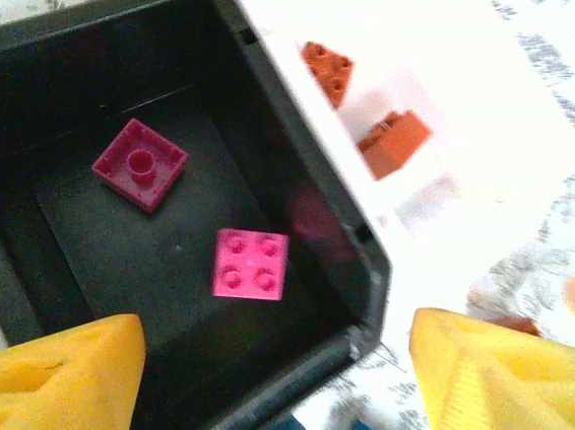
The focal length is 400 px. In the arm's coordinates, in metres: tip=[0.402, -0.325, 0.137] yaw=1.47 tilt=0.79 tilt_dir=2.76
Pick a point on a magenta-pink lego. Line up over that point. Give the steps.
Magenta-pink lego: pixel (140, 165)
Where the gripper would land: (216, 320)
Error right in the picture ≈ -0.041 m
Error up in the picture ≈ 0.074 m
Picture right, in the arm's axes = (cos(yaw), sin(yaw)) = (cos(1.47), sin(1.47)) = (0.101, 0.995)
Picture up, in the arm's axes = (-sin(yaw), cos(yaw)) = (-0.995, 0.101)
Move = error right × picture right + error up × picture up = -0.041 × (0.101, 0.995) + 0.074 × (-0.995, 0.101) = (-0.078, -0.033) m
Goal = tip + move = (0.402, -0.325) + (-0.078, -0.033) = (0.324, -0.358) m
Length of the move = √((-0.078)² + (-0.033)²) = 0.085 m
Already lined up (within 0.02 m)? 0.085 ≥ 0.02, so no
